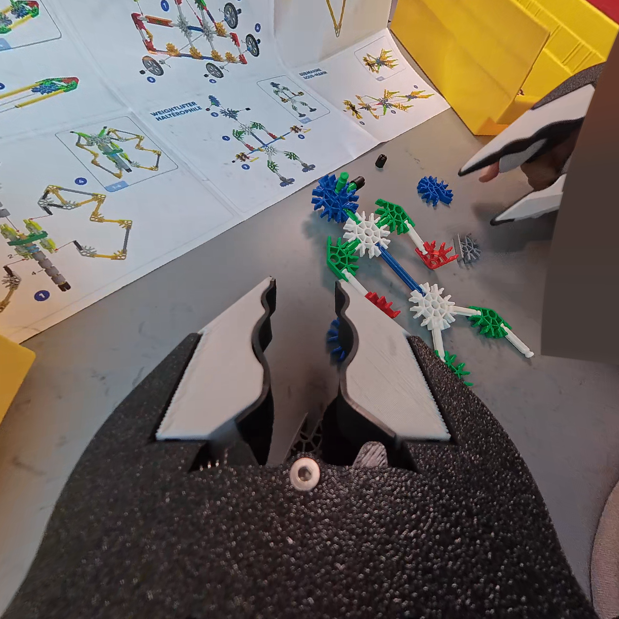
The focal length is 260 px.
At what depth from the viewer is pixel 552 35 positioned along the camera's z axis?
1.275ft

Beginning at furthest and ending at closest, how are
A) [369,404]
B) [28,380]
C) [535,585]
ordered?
[28,380] > [369,404] > [535,585]

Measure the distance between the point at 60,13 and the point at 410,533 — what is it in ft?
1.226

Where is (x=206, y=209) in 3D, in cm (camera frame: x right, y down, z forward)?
(-7.8, -7.7, 19.8)

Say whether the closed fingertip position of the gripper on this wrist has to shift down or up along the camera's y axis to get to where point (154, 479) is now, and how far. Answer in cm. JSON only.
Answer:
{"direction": "down", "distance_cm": 5.0}

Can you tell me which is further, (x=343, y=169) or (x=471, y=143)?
(x=471, y=143)

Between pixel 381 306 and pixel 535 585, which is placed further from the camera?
pixel 381 306

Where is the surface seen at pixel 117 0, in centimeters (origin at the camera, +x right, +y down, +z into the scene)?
(-15.6, -25.2, 21.2)

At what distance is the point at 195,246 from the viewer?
18.3 centimetres

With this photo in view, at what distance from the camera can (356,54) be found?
1.142ft

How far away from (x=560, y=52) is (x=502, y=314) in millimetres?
466

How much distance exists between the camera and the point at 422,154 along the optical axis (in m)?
0.298

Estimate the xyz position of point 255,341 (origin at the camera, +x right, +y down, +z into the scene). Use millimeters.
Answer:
(-19, 11, 92)

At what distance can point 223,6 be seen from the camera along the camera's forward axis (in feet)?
0.816

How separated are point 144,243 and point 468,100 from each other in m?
0.424

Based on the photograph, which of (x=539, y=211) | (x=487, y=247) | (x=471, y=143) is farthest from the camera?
(x=471, y=143)

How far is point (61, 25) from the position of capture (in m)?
0.204

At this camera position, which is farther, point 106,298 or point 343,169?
point 343,169

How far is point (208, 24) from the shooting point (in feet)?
0.830

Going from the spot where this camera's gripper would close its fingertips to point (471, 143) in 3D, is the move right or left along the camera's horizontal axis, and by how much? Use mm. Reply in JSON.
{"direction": "right", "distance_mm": 208}

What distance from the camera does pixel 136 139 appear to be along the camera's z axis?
20.9 cm

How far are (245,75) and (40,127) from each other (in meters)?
0.196

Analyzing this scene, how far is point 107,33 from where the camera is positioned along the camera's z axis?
22.0 centimetres

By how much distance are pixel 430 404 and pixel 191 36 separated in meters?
0.372

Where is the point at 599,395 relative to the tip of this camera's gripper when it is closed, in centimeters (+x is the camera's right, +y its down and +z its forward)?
(23.3, 8.4, 5.7)

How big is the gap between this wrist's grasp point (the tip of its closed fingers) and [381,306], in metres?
0.056

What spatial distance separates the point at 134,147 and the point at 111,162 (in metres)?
0.024
